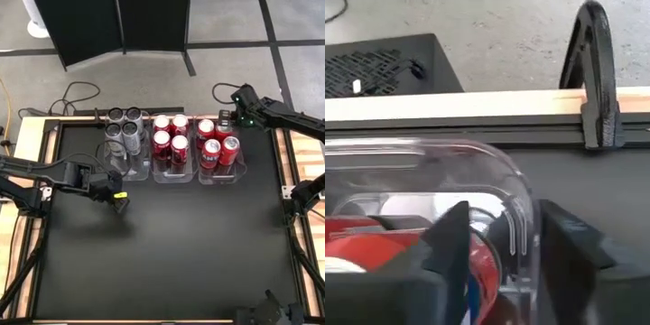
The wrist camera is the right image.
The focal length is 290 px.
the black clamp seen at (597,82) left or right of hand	right
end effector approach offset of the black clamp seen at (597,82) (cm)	9.2
